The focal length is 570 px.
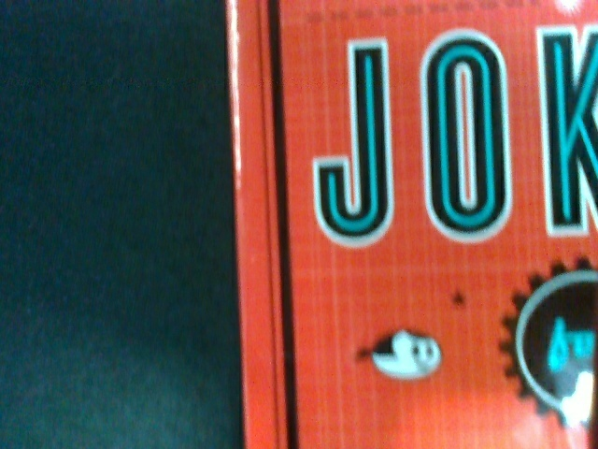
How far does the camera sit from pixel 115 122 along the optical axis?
10.2 cm

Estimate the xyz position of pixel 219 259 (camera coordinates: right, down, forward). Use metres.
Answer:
(-0.014, 0.006, 0.101)

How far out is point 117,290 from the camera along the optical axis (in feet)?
0.334

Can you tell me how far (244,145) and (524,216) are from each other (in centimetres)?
4.5

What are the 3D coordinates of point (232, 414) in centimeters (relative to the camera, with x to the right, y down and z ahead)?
(-1.2, 3.3, 10.1)

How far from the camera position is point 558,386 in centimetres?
8.8

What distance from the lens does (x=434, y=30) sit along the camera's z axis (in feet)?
0.293

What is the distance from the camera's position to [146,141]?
0.102m

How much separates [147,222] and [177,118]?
19 millimetres

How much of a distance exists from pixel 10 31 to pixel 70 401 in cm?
6.7

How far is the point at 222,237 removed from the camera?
10.1 cm

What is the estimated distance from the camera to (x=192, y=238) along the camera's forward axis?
0.101m

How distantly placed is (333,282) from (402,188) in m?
0.018

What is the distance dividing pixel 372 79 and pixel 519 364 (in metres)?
0.050

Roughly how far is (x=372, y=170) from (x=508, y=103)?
0.023 meters

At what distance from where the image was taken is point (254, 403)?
0.091 m

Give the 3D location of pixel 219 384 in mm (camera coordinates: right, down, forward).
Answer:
(-14, 28, 101)

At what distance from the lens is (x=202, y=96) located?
0.102 meters
